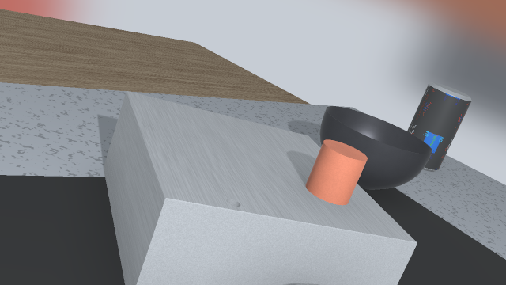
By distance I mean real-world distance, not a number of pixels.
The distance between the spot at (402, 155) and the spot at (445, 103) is 250 millimeters.
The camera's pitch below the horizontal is 17°.
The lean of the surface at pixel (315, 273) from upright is 0°.
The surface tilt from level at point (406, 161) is 86°.
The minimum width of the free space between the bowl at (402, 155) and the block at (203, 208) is 113 millimeters.
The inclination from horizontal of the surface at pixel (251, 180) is 0°.
